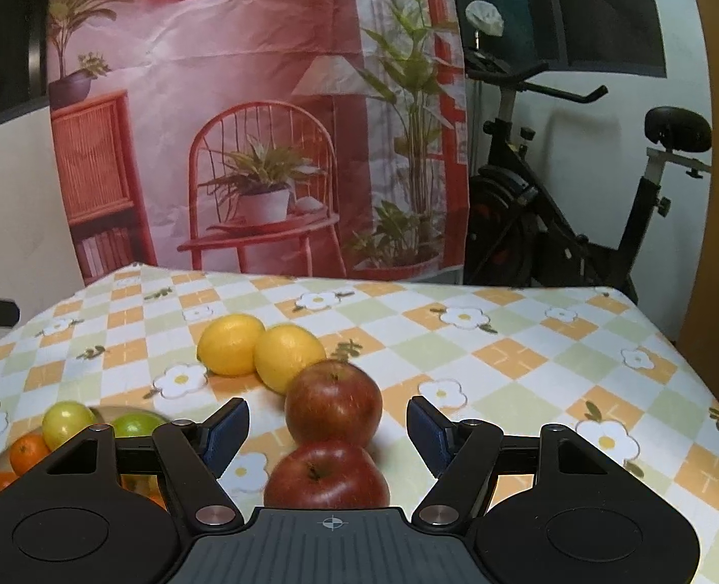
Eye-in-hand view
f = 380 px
Straight-line distance, the spot at (209, 500) to the spot at (68, 353)? Answer in m.
Answer: 0.455
Of the spot at (156, 116) and the spot at (302, 466), which one is farther from the camera?
Answer: spot at (156, 116)
Calculate the distance from the spot at (582, 546) to the spot at (591, 111). Answer in m.
Answer: 1.511
farther from camera: the spot at (582, 546) or the spot at (591, 111)?
Answer: spot at (591, 111)
